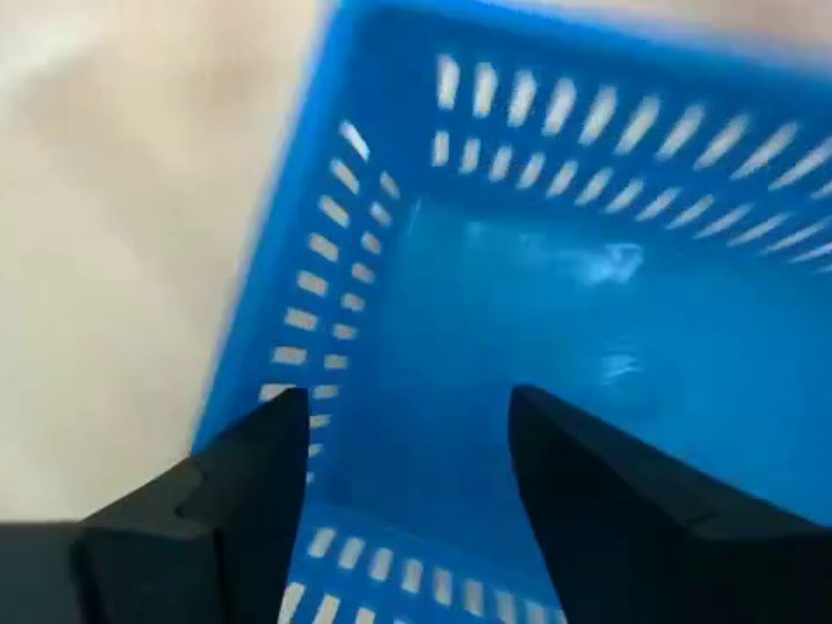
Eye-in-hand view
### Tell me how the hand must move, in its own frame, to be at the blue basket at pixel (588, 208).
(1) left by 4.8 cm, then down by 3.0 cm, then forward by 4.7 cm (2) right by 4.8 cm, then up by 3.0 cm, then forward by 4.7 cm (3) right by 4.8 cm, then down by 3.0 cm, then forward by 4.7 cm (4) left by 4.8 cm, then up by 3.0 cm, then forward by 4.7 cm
(2) right by 4.8 cm, then up by 3.0 cm, then forward by 4.7 cm

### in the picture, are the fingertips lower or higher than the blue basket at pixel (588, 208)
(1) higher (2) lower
(2) lower

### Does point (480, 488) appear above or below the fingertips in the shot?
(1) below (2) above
(1) below

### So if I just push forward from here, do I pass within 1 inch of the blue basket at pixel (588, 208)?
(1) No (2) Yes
(1) No

